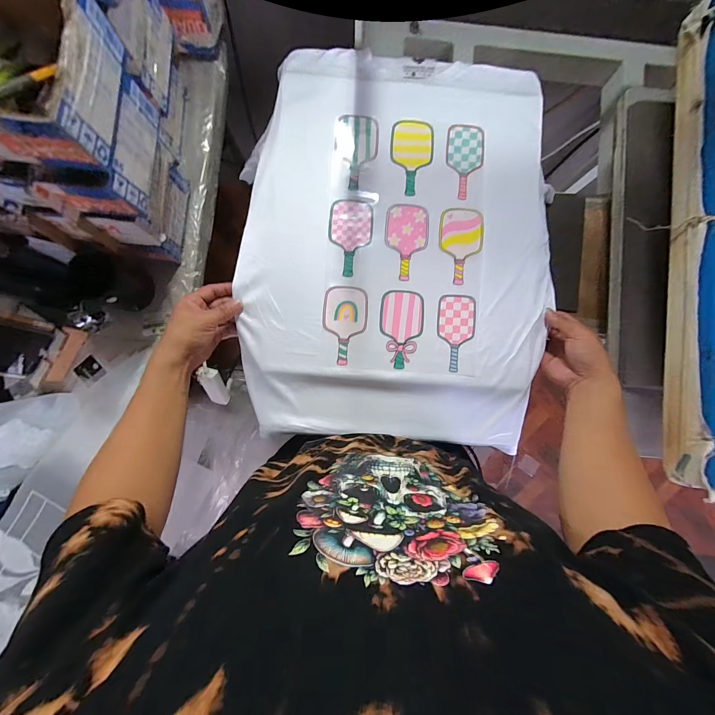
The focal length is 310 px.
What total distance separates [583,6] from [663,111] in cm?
22.4

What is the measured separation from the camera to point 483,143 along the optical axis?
1.624 feet

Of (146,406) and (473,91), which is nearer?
(146,406)

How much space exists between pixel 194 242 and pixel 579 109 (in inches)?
43.08

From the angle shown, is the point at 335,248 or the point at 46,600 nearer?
the point at 46,600

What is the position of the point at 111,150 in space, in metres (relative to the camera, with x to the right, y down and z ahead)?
(-0.288, -0.243, 0.368)

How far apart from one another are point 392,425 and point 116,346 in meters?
0.546

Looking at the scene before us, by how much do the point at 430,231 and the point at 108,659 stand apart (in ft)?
1.760

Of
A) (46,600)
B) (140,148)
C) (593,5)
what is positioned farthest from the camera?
(593,5)

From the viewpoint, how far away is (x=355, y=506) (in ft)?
0.845

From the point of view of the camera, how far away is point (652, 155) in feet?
1.618

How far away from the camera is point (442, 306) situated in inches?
19.04

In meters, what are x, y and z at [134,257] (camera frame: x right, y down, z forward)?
(-0.395, -0.178, 0.556)

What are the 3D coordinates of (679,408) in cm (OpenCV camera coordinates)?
(40.1, 6.3, 39.0)

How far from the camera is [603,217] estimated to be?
589 millimetres

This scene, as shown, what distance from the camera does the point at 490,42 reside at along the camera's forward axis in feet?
2.092

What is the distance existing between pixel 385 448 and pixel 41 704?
1.034 feet

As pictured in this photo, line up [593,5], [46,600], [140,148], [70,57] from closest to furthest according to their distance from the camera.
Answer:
[46,600], [70,57], [140,148], [593,5]

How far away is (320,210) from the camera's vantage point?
485 millimetres

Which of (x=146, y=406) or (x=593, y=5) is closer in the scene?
(x=146, y=406)

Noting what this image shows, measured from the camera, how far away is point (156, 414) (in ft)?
1.271

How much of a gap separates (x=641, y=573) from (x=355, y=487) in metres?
0.252

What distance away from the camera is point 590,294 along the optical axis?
591 millimetres
